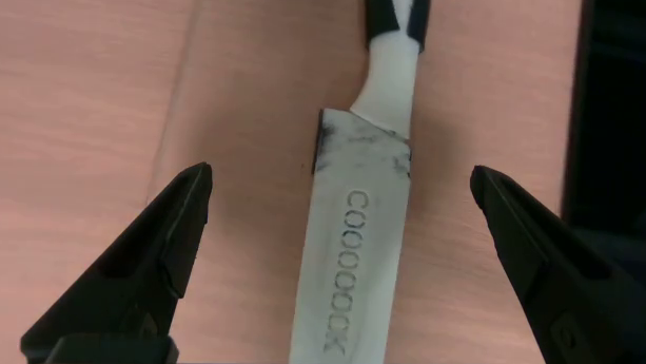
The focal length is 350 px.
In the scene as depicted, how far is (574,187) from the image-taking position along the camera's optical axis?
17.7cm

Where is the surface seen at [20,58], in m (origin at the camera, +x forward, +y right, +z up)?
(0.167, -0.152, 0.062)

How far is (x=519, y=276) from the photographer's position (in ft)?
0.321

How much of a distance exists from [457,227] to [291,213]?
0.272ft

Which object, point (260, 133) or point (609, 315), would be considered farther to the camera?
point (260, 133)

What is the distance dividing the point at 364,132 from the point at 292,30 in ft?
0.235

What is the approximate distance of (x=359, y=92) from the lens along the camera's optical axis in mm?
178

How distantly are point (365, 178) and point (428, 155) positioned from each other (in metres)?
0.041

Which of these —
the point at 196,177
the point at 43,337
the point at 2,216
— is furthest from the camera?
the point at 2,216

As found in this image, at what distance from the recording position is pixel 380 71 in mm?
163

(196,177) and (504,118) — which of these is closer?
(196,177)

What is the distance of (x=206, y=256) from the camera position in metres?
0.160

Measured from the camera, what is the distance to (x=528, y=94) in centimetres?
18.6

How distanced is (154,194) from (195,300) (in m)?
0.053

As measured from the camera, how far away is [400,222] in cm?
15.8

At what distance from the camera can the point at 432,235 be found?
169 mm

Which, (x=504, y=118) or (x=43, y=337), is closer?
(x=43, y=337)

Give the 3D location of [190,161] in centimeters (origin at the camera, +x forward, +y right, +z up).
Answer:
(16.6, -6.5, 1.0)

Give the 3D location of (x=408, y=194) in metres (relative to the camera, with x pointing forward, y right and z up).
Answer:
(0.160, 0.040, -0.006)

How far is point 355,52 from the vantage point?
0.182 metres

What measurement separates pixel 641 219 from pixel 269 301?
0.635ft

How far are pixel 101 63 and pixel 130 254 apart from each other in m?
0.135

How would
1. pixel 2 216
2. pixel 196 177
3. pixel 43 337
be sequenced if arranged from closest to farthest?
1. pixel 43 337
2. pixel 196 177
3. pixel 2 216
